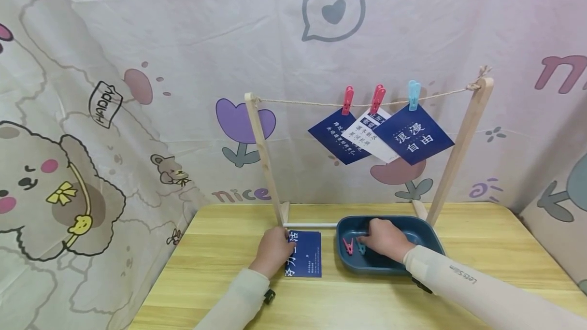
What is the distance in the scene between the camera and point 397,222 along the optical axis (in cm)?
61.9

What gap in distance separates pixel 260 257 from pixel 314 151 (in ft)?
1.05

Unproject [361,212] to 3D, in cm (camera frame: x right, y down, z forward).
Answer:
(20.9, 16.0, 67.7)

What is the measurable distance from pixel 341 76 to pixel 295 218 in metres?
0.48

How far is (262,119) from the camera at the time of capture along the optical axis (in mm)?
536

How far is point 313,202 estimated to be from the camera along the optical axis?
0.77 meters

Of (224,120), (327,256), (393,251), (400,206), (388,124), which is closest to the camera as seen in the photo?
(388,124)

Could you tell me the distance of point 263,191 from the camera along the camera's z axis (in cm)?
74.5

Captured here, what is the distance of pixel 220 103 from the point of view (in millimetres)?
517

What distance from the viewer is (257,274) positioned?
46.6 centimetres

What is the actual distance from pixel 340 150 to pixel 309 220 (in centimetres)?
31.8

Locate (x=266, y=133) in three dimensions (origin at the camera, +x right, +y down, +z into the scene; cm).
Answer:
(-6.8, -8.7, 55.9)

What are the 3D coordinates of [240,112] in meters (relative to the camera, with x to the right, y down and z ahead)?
(-0.125, -0.137, 0.526)

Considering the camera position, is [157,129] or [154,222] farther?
[154,222]

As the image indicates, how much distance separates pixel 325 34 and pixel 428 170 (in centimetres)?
48.9

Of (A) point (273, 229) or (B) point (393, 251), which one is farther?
(A) point (273, 229)

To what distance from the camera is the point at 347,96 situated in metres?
0.41

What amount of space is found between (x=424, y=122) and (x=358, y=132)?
0.399ft

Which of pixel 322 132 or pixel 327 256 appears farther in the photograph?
pixel 327 256

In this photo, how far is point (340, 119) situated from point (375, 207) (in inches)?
15.90

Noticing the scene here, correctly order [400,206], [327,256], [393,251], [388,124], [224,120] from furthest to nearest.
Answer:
1. [400,206]
2. [327,256]
3. [224,120]
4. [393,251]
5. [388,124]

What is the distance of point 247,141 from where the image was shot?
0.59 meters

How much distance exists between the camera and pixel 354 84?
0.45 metres
